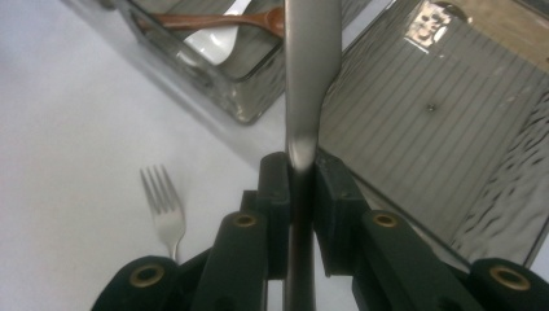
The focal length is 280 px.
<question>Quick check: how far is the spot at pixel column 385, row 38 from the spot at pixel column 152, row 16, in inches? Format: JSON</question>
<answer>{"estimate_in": 8.1}</answer>
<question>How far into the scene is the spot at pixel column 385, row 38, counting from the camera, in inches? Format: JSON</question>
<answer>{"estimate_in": 10.5}</answer>
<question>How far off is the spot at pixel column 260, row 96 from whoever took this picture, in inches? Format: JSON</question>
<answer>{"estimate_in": 8.6}</answer>
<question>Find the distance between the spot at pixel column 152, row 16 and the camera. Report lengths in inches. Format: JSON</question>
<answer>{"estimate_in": 7.5}</answer>
